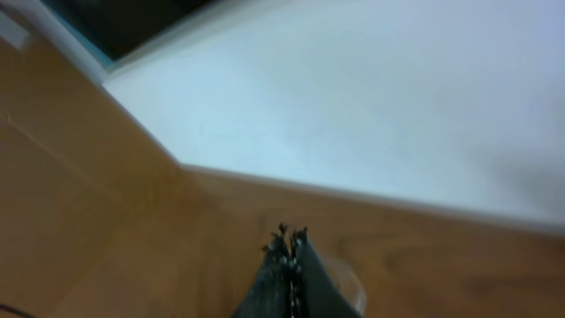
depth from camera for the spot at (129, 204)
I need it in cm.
That's 94.3cm.

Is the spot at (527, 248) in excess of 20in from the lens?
no

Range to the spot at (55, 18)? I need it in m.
Roughly 0.751m from the viewpoint.

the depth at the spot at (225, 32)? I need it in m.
I'd estimate 0.403m.

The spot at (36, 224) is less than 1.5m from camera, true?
yes

